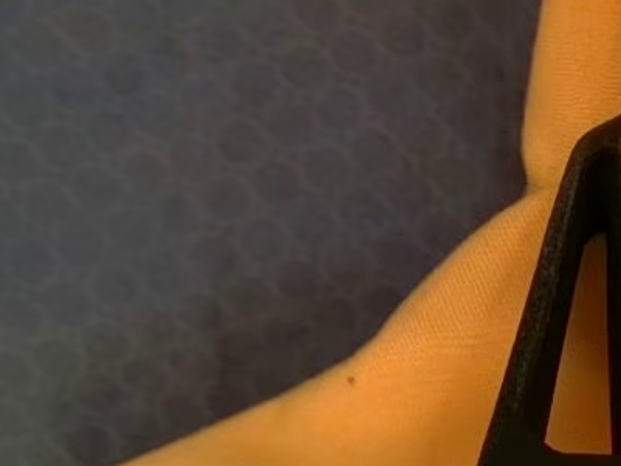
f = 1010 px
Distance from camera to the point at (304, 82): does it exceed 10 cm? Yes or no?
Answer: Yes.
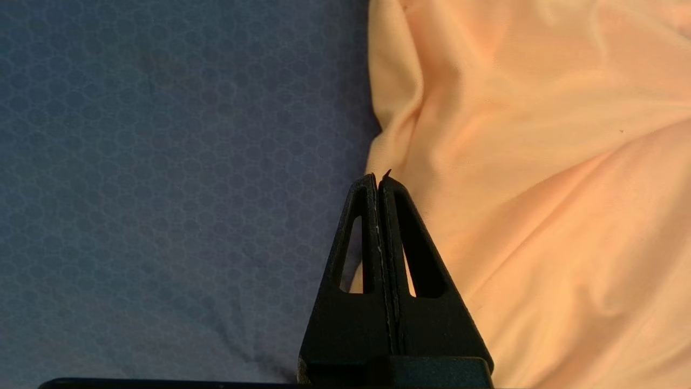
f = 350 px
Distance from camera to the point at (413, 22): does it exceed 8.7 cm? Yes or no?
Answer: Yes.
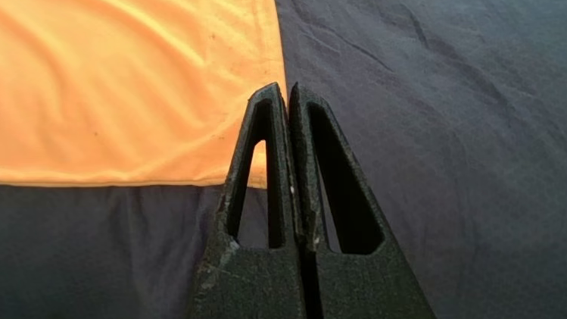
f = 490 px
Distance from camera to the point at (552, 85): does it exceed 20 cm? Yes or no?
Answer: Yes.
